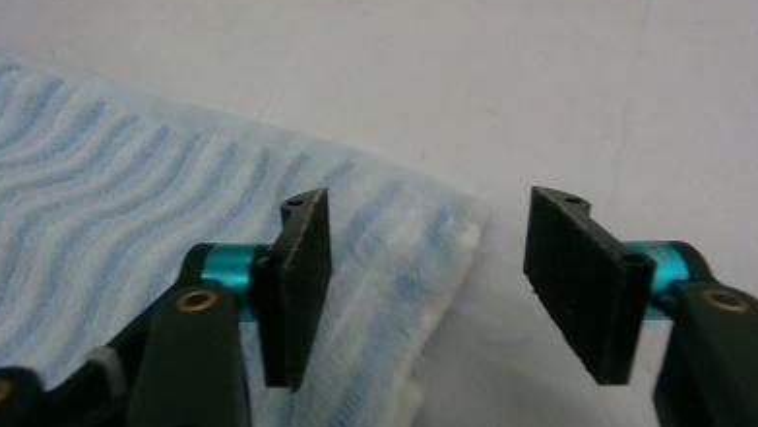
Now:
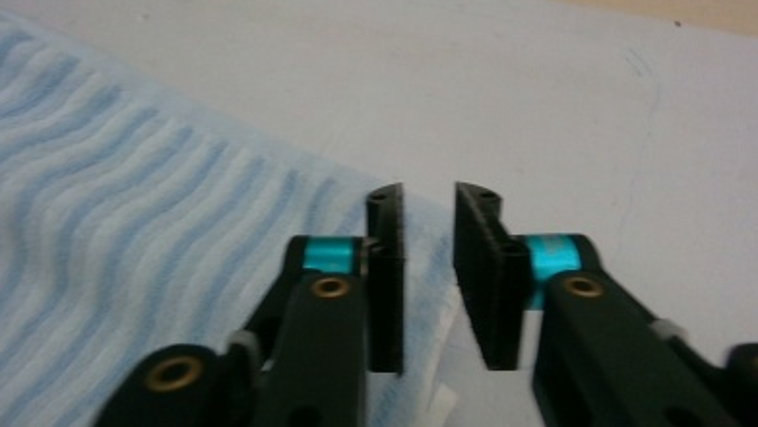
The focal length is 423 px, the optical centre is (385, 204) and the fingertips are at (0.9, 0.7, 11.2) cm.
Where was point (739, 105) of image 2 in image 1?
[744, 8]
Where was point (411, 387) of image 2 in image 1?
[372, 385]
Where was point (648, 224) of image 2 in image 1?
[648, 155]
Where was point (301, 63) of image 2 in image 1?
[236, 22]
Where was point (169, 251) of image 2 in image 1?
[110, 252]
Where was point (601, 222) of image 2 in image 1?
[592, 158]
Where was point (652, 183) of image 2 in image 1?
[648, 107]
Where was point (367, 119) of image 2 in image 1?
[314, 75]
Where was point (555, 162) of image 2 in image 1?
[532, 96]
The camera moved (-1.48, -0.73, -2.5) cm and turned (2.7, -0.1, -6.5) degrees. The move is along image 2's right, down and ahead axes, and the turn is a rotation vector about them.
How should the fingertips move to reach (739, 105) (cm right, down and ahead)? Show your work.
In image 1: (744, 8)
Lens distortion: small
Without the rotation = (744, 8) rotated by (-2.7, 0.1, 6.5) degrees = (757, 72)
Disparity in y = 72 - 105 = -33 px
Pixels from centre = 72 - 204 = -132 px
Depth = (focal length × move down - pixels from centre × move ahead) / disparity = (423 × (-0.73) - (-132) × (-2.5)) / (-33) = (-308.79 - 330) / (-33) = -638.79 / (-33) = 19.4 cm
Right of the camera ≈ 16.4 cm
Down from the camera ≈ -4.6 cm
Offset = (right, down, depth) - fingertips = (16.4, -4.6, 19.4) - (0.9, 0.7, 11.2) = (15.5, -5.3, 8.2) cm
Between the fingers? no
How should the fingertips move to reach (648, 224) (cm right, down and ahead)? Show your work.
In image 1: (648, 155)
Lens distortion: small
Without the rotation = (648, 155) rotated by (-2.7, 0.1, 6.5) degrees = (651, 205)
Disparity in y = 205 - 224 = -19 px
Pixels from centre = 205 - 204 = 1 px
Depth = (focal length × move down - pixels from centre × move ahead) / disparity = (423 × (-0.73) - 1 × (-2.5)) / (-19) = (-308.79 - (-2.5)) / (-19) = -306.29 / (-19) = 16.1 cm
Right of the camera = (x - centre x) × depth / focal length = (648 - 385) × 16.1 / 423 = 10.0 cm
Down from the camera = (y - centre y) × depth / focal length = (224 - 204) × 16.1 / 423 = 0.8 cm
Offset = (right, down, depth) - fingertips = (10.0, 0.8, 16.1) - (0.9, 0.7, 11.2) = (9.1, 0.1, 4.9) cm
Between the fingers? no
